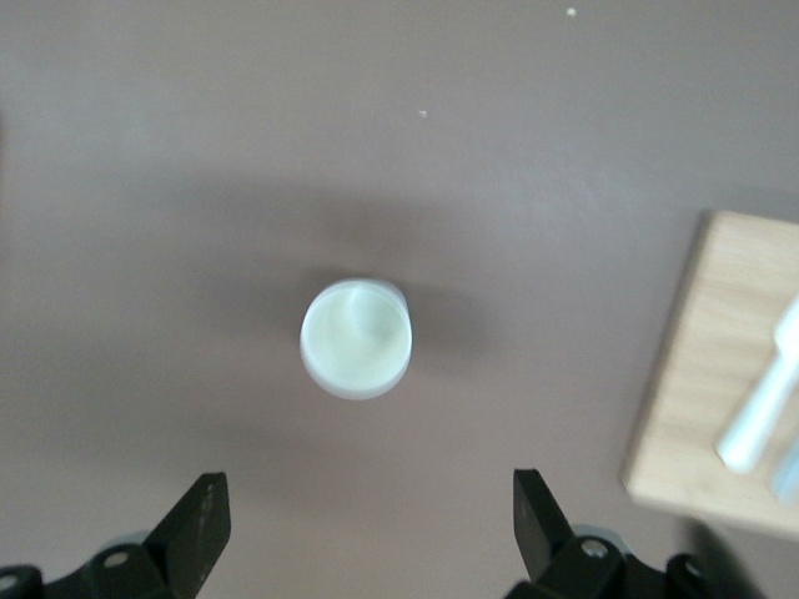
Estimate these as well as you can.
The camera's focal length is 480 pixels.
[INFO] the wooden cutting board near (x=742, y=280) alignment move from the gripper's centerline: Right 27.0cm, up 5.3cm.
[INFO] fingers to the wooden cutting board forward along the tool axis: 20.3cm.
